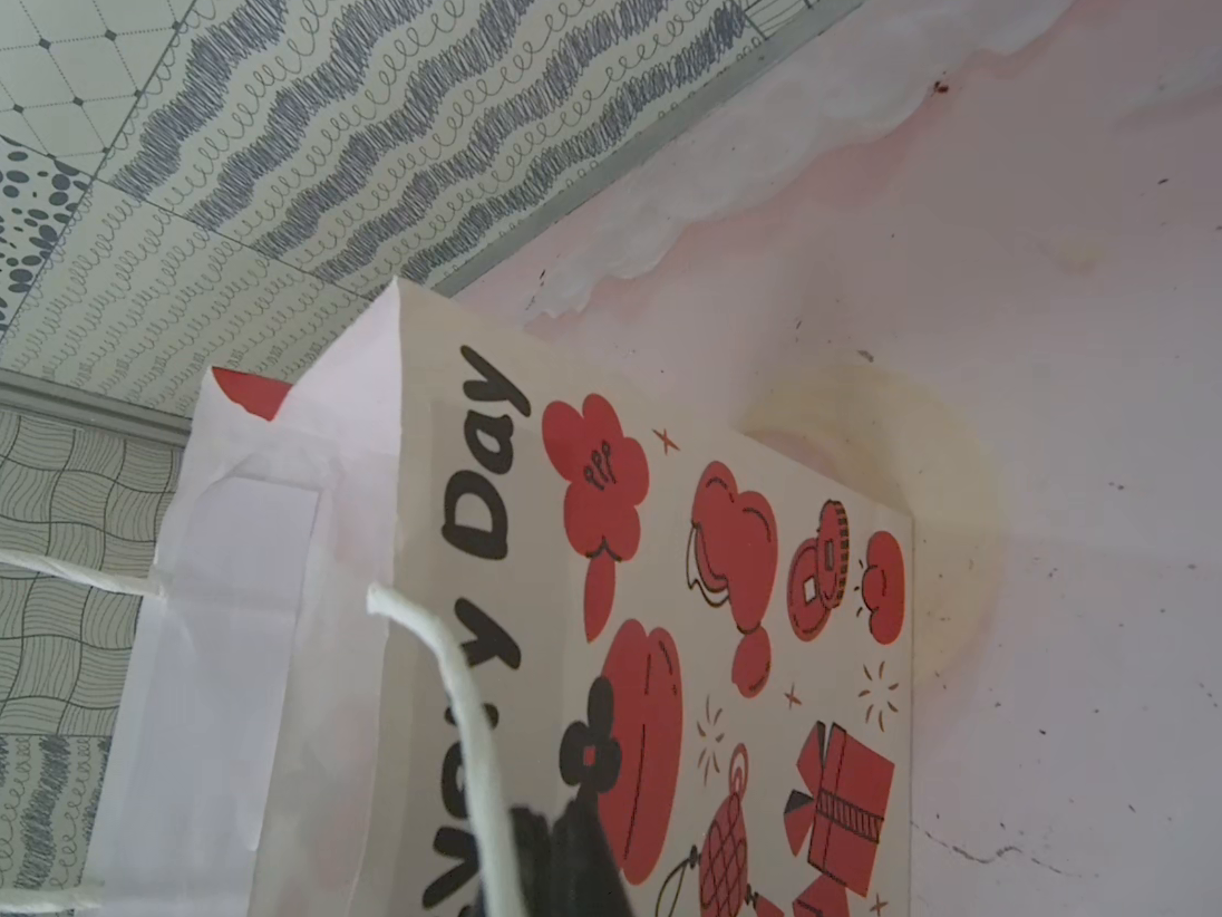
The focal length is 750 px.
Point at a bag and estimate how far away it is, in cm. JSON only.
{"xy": [666, 585], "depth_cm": 20.2}
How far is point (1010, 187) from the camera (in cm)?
32.9
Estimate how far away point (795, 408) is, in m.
0.379
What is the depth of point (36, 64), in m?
0.479
